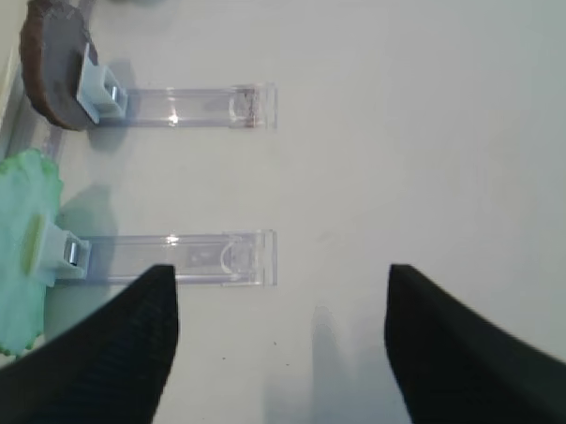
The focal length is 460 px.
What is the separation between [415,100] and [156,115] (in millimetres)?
209

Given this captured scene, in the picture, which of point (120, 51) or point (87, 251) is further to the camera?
point (120, 51)

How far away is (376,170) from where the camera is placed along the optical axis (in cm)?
34.6

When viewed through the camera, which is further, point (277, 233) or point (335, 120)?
point (335, 120)

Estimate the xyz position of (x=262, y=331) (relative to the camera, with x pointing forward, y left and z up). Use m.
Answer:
(0.307, 0.013, -0.080)

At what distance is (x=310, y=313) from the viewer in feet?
1.019

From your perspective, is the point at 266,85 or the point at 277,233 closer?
the point at 277,233

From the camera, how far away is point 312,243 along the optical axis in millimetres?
327

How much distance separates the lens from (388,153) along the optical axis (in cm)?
35.1

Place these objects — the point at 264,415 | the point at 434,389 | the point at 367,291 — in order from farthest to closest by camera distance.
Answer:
the point at 367,291
the point at 264,415
the point at 434,389

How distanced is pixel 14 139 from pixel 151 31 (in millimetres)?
143

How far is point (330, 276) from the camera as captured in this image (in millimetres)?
319

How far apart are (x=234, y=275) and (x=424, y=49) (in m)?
0.247

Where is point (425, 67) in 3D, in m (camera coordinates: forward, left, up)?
(0.379, -0.119, 0.120)

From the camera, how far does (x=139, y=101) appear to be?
0.370 m

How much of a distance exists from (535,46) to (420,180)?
165 mm

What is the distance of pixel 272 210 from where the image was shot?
0.336m

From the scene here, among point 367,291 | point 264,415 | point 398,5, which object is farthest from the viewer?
point 398,5

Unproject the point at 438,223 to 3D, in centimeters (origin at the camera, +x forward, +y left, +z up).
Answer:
(33.1, -11.2, -0.8)

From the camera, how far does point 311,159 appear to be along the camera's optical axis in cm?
35.0

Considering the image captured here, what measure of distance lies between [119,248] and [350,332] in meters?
0.171

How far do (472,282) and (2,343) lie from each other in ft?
0.939

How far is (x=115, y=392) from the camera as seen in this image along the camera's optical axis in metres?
0.082
